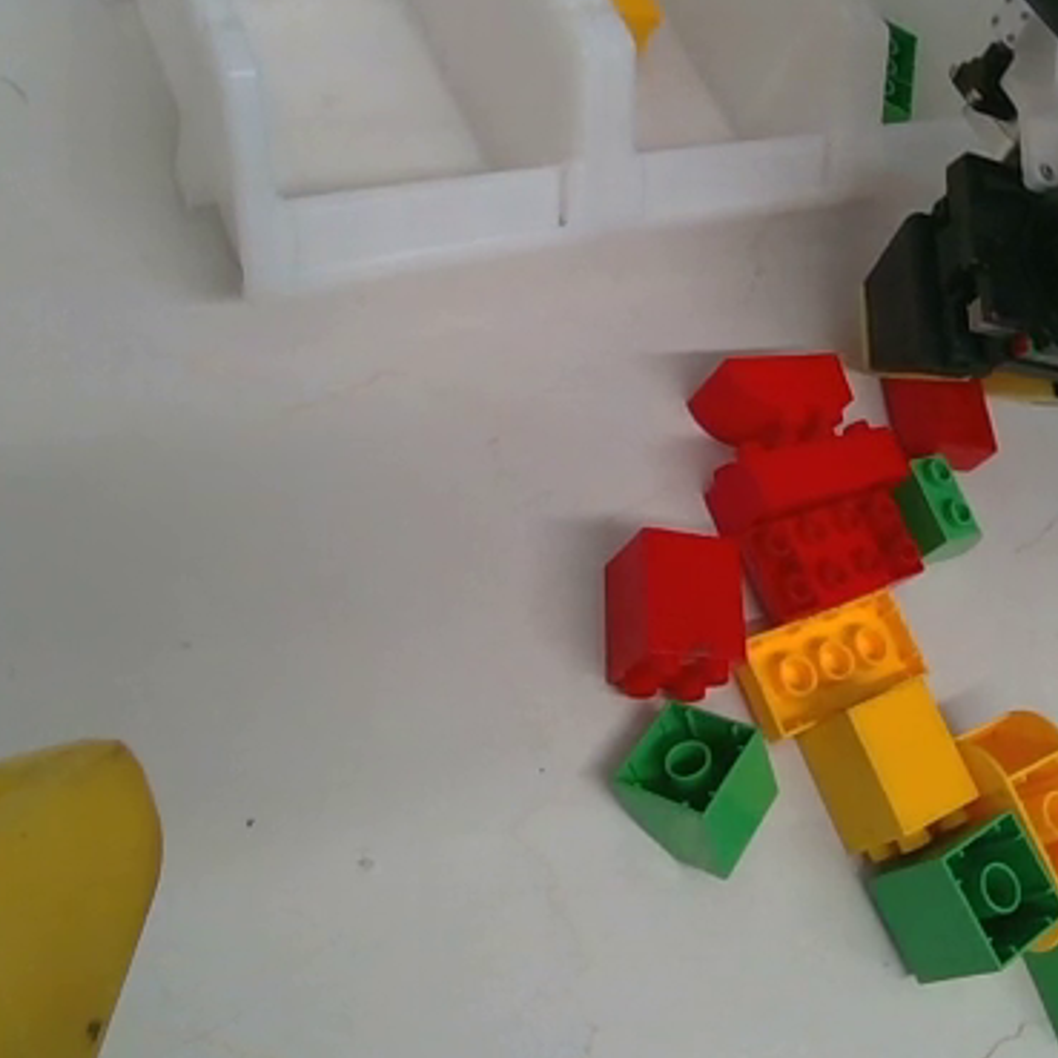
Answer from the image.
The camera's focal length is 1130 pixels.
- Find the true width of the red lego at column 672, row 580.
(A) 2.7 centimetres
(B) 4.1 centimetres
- (B) 4.1 centimetres
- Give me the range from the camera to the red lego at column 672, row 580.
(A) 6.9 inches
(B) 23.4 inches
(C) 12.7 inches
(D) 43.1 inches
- (C) 12.7 inches
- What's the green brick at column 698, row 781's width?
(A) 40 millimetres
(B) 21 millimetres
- (A) 40 millimetres
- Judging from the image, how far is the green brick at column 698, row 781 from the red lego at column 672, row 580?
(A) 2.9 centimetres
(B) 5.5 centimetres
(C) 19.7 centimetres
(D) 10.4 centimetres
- (B) 5.5 centimetres
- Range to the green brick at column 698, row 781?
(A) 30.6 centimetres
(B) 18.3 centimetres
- (A) 30.6 centimetres
